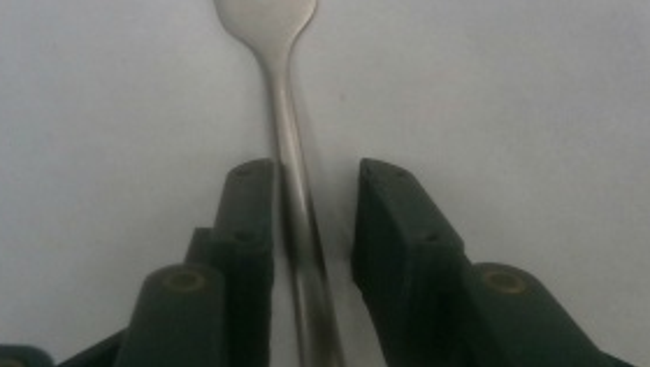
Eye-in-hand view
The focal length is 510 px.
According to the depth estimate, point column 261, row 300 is 7.0 cm from the camera.
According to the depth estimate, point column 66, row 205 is 10.8 cm from the camera.
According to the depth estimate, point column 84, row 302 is 10.9 cm from the camera.
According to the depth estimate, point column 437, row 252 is 7.1 cm from the camera.
